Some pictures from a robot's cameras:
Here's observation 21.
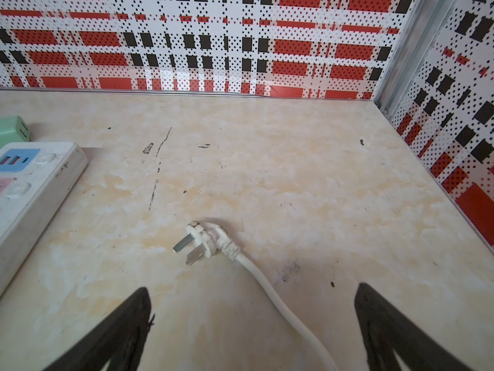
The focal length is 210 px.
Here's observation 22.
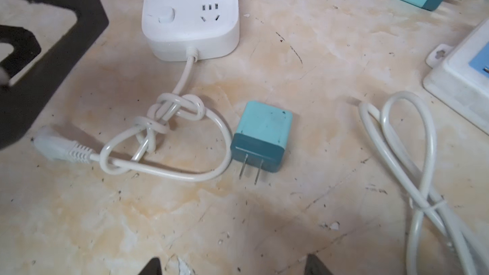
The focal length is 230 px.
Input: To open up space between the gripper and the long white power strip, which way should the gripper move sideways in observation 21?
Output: Right.
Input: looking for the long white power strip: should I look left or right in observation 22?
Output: Right.
